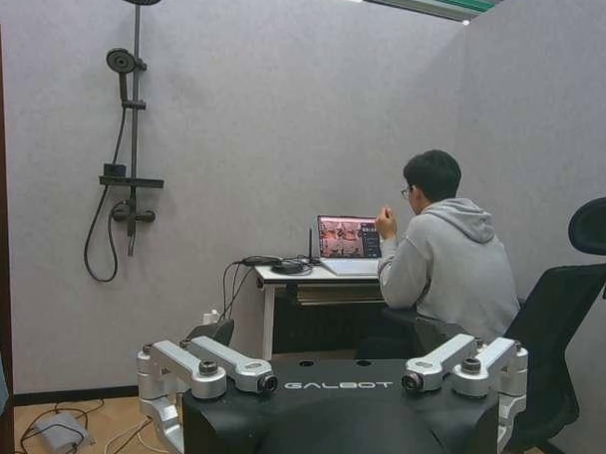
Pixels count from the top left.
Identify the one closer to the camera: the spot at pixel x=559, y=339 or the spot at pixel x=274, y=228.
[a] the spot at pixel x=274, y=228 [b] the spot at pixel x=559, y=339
b
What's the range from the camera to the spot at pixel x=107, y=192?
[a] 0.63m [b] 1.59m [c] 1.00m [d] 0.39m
b
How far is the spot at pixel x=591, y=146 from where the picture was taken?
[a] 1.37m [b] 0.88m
a
